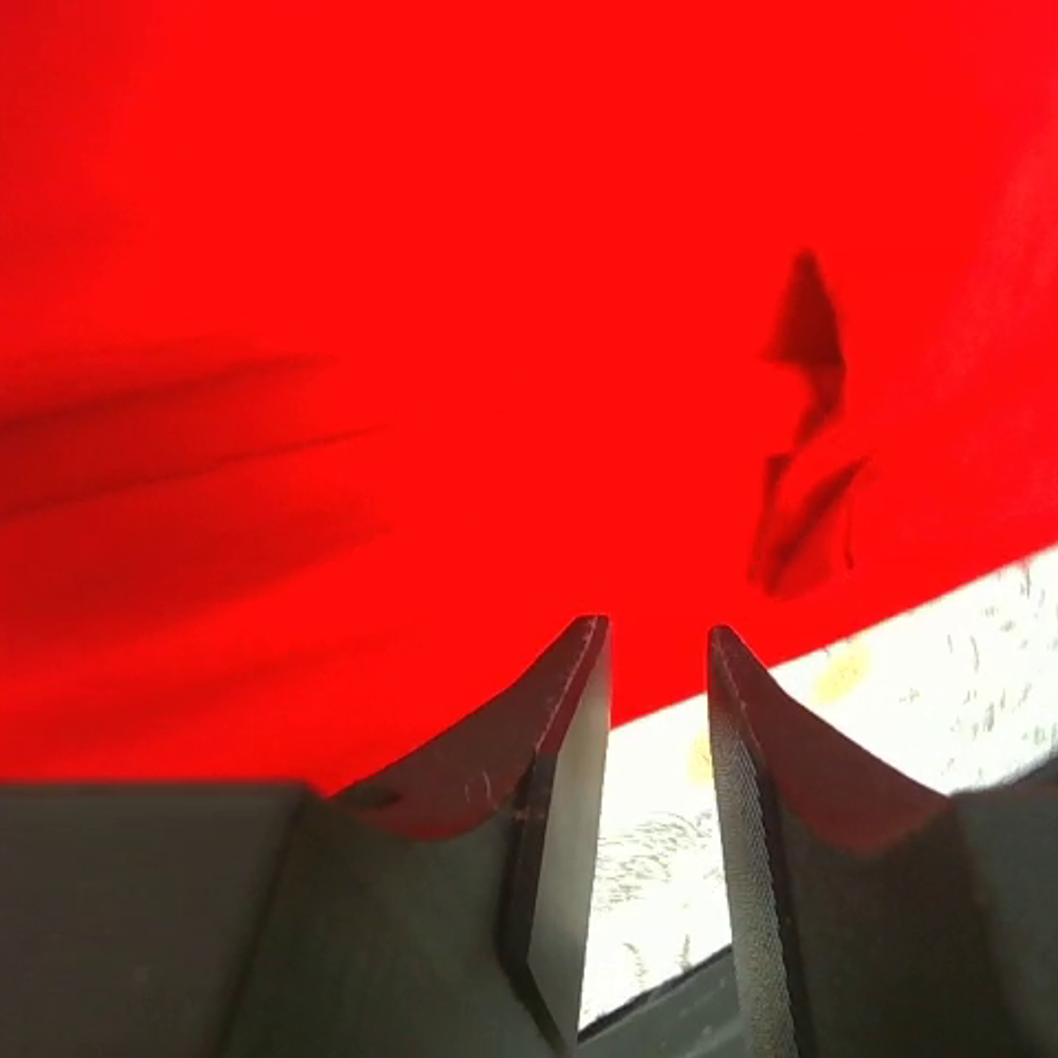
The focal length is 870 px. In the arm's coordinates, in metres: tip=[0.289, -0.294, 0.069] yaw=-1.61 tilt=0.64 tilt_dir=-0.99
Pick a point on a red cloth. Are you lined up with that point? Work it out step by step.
Red cloth: pixel (384, 364)
Going straight down, the gripper lands at: (534, 519)
Offset right in the image ~ -0.026 m
Offset up in the image ~ 0.039 m
Image right, in the arm's axes = (cos(yaw), sin(yaw)) = (cos(-1.61), sin(-1.61)) = (-0.039, -0.999)
Image up, in the arm's axes = (-sin(yaw), cos(yaw)) = (0.999, -0.039)
Move = offset right * image right + offset up * image up = -0.026 * (-0.039, -0.999) + 0.039 * (0.999, -0.039) = (0.040, 0.024) m
Target = tip + move = (0.289, -0.294) + (0.040, 0.024) = (0.329, -0.270) m
Length of the move = sqrt(0.040**2 + 0.024**2) = 0.047 m
Lined up (within 0.02 m)? 0.047 >= 0.02, so no
